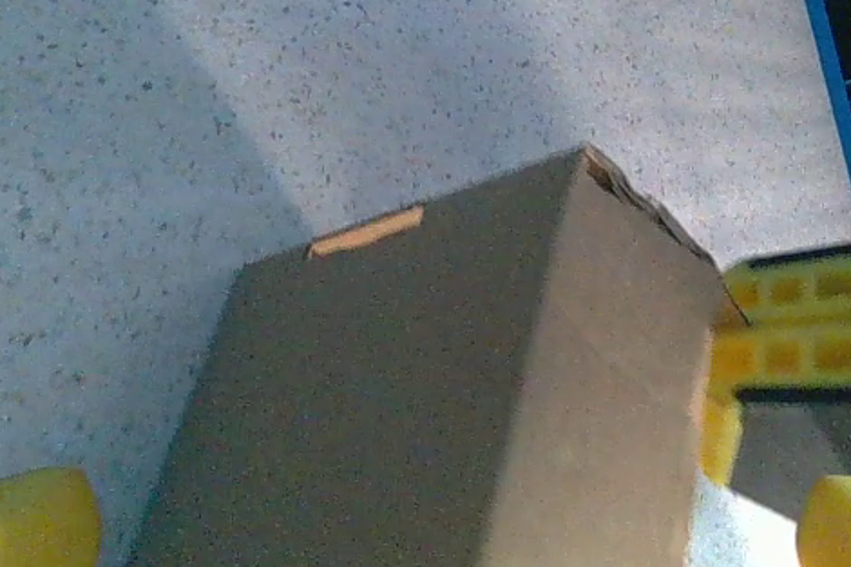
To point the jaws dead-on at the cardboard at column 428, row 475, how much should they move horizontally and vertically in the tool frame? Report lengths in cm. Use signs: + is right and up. [-0.3, -2.2]
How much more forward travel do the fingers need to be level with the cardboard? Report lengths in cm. 2.9
